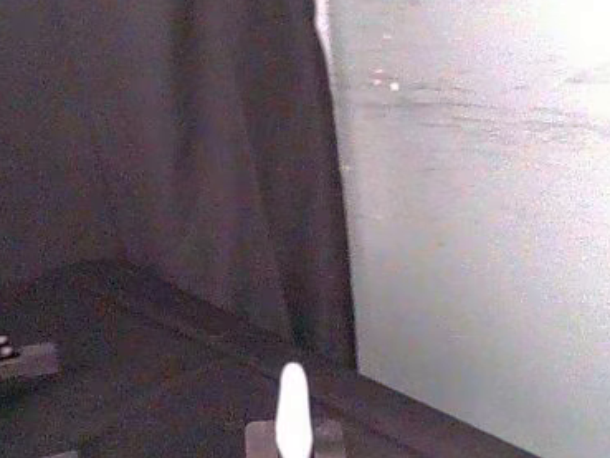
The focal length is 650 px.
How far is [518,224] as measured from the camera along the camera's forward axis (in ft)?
2.439

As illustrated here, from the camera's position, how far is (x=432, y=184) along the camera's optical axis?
0.807m

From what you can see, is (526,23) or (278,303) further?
(278,303)

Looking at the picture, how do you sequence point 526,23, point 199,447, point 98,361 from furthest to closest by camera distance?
point 526,23 > point 98,361 > point 199,447

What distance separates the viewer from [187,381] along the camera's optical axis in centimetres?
55.7

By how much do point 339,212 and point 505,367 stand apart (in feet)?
0.923

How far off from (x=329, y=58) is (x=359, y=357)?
447 millimetres

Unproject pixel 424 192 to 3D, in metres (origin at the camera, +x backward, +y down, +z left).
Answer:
(-0.819, -0.046, -0.146)

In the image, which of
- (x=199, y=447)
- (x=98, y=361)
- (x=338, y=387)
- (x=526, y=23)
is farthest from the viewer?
(x=526, y=23)

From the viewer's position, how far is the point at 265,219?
0.899m

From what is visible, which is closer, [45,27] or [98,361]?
[98,361]

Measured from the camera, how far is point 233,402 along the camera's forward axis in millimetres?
521

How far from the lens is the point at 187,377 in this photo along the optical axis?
559 millimetres

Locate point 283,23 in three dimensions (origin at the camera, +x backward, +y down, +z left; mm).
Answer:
(-801, -256, 27)

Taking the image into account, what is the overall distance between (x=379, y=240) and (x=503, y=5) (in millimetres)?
349

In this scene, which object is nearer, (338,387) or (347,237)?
(338,387)

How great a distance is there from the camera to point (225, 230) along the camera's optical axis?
89.1 cm

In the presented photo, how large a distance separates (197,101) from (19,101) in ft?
0.711

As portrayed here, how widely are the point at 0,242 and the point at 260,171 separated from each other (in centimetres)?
34.3

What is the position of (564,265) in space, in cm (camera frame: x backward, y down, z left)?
(-72.1, 3.8, -27.6)

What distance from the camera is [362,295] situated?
3.124 ft

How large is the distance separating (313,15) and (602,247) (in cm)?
42.6

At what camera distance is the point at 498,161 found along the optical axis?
0.734m
